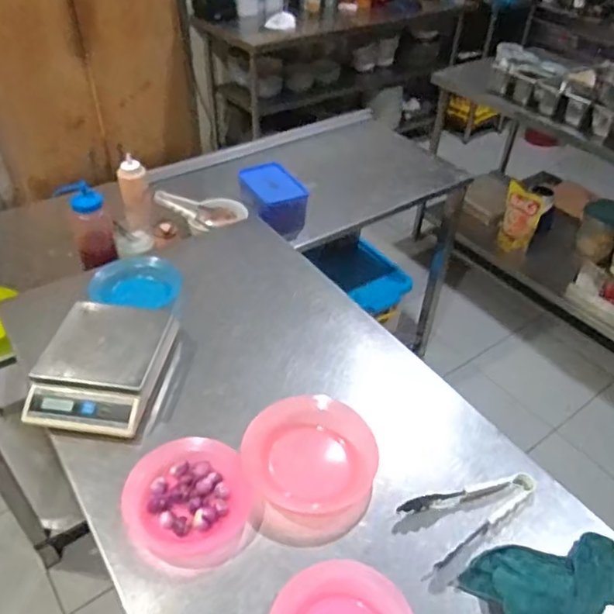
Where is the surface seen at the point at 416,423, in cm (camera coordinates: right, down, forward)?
(17.5, 18.6, 89.1)

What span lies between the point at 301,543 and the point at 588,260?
6.030 ft

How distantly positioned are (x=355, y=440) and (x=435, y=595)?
0.724 feet

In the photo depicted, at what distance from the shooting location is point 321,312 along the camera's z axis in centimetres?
108.3

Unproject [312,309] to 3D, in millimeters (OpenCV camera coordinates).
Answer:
(10, 5, 1086)

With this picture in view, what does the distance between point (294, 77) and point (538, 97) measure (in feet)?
3.95

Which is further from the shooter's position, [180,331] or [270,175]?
[270,175]

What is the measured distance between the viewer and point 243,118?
2.78 m

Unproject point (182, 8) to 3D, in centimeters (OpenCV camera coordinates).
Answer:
(-55.6, -133.3, 249.8)

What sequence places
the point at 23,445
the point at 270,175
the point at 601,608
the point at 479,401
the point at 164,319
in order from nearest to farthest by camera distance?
the point at 601,608 < the point at 164,319 < the point at 270,175 < the point at 23,445 < the point at 479,401

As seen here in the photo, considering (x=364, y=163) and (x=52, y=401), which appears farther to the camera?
(x=364, y=163)

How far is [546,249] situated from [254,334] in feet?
5.39

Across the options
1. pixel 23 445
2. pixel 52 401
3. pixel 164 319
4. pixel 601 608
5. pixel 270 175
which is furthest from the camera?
pixel 23 445

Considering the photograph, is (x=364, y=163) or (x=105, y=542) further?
(x=364, y=163)

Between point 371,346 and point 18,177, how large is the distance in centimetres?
223.0

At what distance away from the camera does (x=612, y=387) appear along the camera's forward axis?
6.528 feet

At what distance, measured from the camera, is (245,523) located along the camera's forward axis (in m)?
0.76

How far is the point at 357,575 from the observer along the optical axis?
685 millimetres

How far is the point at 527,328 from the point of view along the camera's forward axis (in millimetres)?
2220

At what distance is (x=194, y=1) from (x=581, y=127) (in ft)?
5.70

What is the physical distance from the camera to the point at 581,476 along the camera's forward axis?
1.76m

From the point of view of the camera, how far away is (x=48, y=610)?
140.4cm

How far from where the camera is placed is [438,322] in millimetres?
2190
